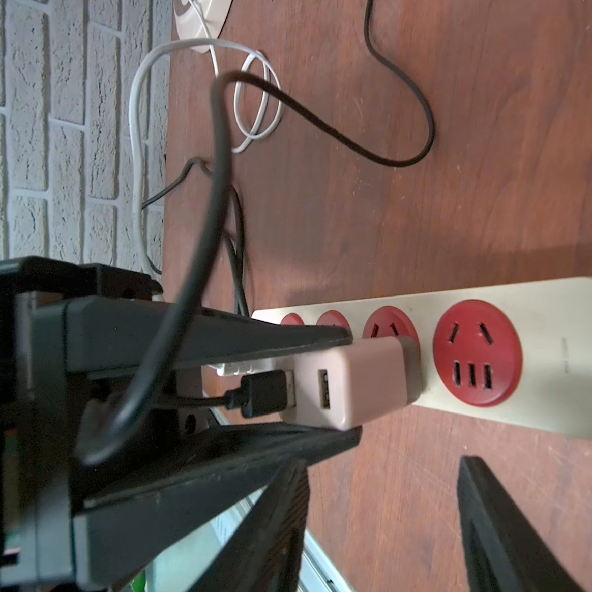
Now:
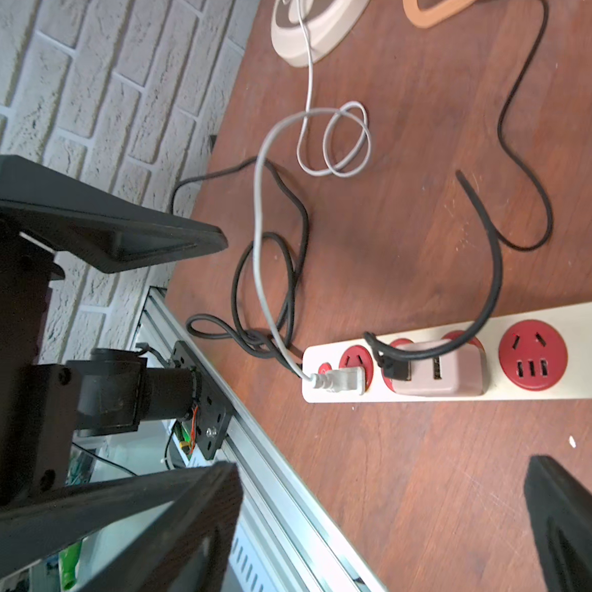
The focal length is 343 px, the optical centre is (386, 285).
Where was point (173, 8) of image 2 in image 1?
[90, 35]
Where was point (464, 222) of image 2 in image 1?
[355, 159]
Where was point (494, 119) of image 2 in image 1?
[362, 24]
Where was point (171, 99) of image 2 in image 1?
[115, 129]
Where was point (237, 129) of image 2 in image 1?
[177, 138]
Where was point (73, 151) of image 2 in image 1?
[34, 207]
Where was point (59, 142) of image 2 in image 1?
[18, 202]
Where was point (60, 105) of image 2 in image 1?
[8, 164]
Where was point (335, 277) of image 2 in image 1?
[264, 262]
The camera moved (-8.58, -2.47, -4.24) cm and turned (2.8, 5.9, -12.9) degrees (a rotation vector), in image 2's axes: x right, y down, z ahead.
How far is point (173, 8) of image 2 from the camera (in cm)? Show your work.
In image 1: (90, 35)
Lens distortion: small, but non-square pixels can throw off triangulation
Depth by eye ≈ 56.5 cm
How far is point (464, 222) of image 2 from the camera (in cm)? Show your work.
In image 1: (355, 159)
Lens distortion: small, but non-square pixels can throw off triangulation
Depth by eye ≈ 26.2 cm
